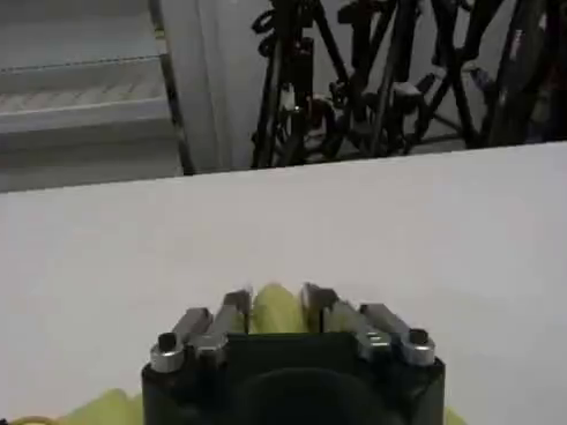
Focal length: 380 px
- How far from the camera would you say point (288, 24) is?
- Close to 0.774 m.
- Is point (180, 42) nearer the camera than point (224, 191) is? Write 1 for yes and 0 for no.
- 0
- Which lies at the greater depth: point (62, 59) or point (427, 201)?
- It's point (62, 59).
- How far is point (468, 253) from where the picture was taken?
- Somewhere near 0.255 m.
